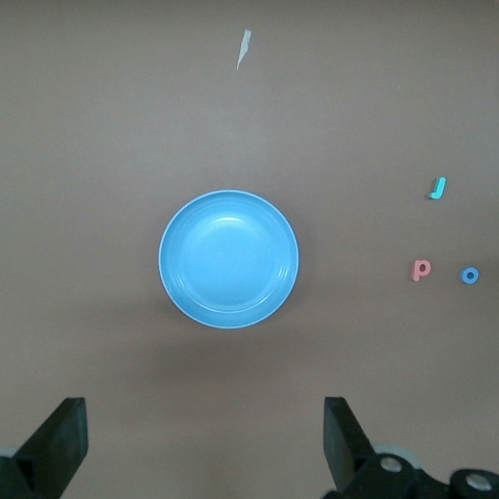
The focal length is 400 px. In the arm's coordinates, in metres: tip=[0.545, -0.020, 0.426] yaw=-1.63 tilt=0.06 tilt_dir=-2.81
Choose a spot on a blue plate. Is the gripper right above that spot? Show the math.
Blue plate: at (227, 248)
Where the gripper would land: (217, 254)
Error right in the image: about 0.014 m
Error up in the image: about 0.007 m
Image right, in the arm's axes = (cos(yaw), sin(yaw)) = (cos(-1.63), sin(-1.63)) = (-0.059, -0.998)
Image up, in the arm's axes = (-sin(yaw), cos(yaw)) = (0.998, -0.059)
Move = error right * image right + error up * image up = 0.014 * (-0.059, -0.998) + 0.007 * (0.998, -0.059) = (0.006, -0.014) m
Goal = tip + move = (0.545, -0.020) + (0.006, -0.014) = (0.551, -0.034) m
Length of the move = sqrt(0.006^2 + (-0.014)^2) = 0.015 m
Lined up (within 0.02 m)? 0.015 < 0.02, so yes
